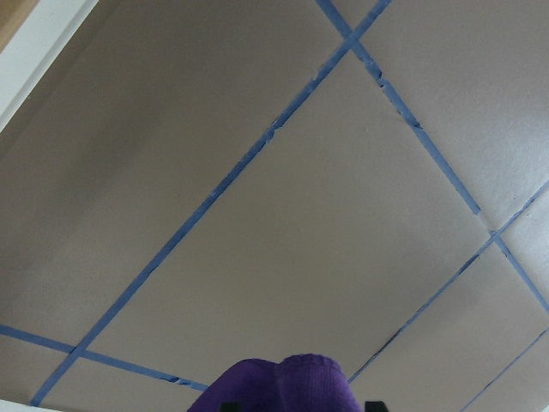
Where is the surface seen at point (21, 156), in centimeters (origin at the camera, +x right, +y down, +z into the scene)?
(-18.8, -3.8, 29.4)

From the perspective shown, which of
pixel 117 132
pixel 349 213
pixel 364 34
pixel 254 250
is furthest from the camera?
pixel 349 213

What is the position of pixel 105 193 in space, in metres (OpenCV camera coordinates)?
(-0.141, -0.012, 0.332)

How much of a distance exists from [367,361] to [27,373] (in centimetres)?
45.4

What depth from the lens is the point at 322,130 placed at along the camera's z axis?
1.265ft

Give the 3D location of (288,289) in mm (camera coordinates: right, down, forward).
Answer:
(16, 96, 472)

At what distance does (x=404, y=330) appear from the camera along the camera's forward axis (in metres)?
0.614

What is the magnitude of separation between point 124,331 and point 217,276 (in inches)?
4.25

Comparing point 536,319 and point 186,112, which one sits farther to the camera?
point 536,319

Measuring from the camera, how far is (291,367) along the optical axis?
0.168 metres

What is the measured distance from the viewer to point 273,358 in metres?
0.522

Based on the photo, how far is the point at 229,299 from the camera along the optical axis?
1.450ft

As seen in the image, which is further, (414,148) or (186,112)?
(414,148)

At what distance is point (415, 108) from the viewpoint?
416 millimetres

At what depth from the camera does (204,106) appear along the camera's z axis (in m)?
0.330

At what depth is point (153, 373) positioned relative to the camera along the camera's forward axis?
45.1 cm

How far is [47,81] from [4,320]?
21.5cm

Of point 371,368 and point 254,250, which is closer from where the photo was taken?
point 254,250

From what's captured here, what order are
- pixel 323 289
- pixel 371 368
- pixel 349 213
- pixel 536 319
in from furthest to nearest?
pixel 536 319, pixel 371 368, pixel 323 289, pixel 349 213

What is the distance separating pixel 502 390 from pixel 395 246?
0.645 metres

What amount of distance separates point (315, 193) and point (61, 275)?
0.251 metres

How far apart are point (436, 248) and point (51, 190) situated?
1.523 feet

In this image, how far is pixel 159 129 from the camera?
0.325 meters
